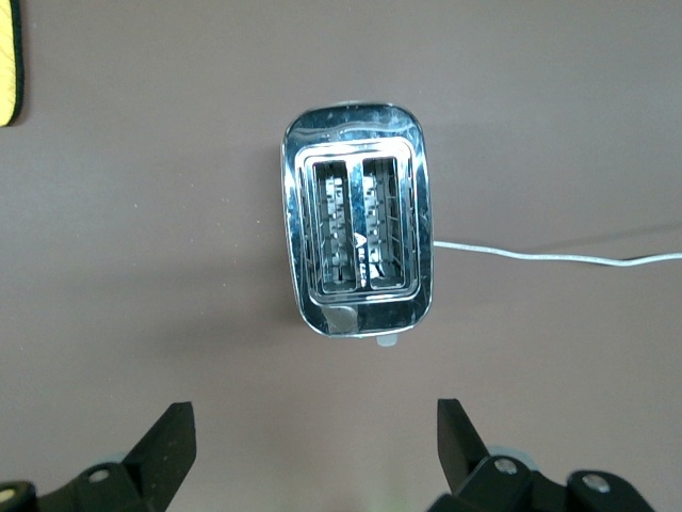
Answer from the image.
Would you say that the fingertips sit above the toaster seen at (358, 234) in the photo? no
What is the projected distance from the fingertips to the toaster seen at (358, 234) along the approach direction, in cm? 29.2 cm
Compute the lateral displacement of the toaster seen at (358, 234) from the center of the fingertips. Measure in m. right: 0.030 m
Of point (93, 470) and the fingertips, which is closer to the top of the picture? the fingertips
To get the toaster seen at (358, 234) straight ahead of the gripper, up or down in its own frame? up
